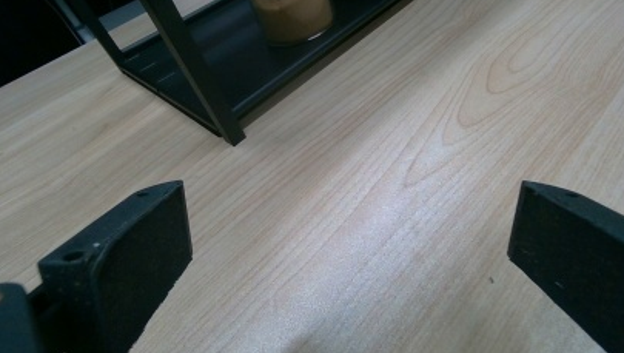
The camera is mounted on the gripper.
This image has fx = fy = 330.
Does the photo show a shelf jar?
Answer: Yes.
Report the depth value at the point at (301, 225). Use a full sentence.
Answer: Relative to the camera, the point at (301, 225) sits at a depth of 5.5 in.
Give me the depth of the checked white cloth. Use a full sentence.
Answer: I don't see a checked white cloth.
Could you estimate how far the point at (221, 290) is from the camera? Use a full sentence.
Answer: Along the camera's viewing axis, the point at (221, 290) is 5.0 in out.
